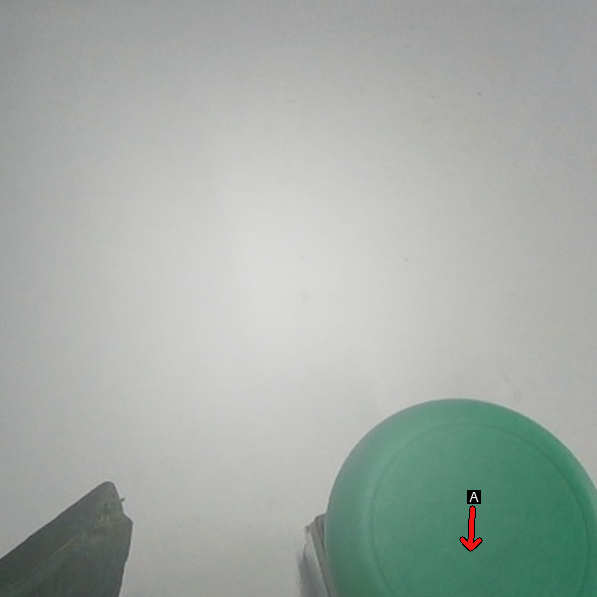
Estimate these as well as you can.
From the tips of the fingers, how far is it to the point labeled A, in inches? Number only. 0.8
